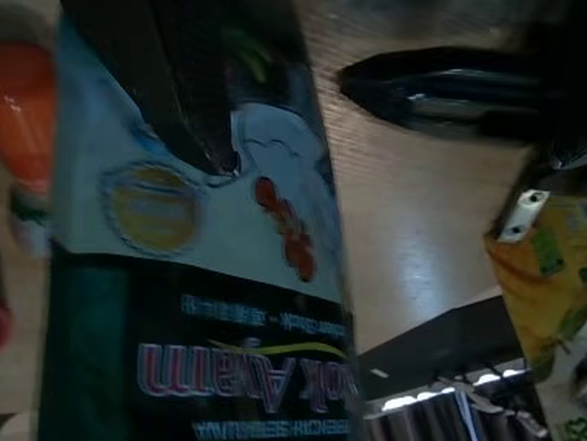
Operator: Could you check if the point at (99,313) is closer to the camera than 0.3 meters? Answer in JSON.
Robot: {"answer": true}
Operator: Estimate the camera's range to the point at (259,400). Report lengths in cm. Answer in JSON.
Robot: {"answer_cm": 16.3}
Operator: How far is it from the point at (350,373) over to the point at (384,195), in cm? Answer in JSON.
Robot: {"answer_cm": 16.3}
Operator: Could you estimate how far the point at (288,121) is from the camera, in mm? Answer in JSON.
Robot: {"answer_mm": 198}
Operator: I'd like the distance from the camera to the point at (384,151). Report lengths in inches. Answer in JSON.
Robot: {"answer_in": 12.0}
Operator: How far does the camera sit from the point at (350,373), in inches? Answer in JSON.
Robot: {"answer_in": 8.0}
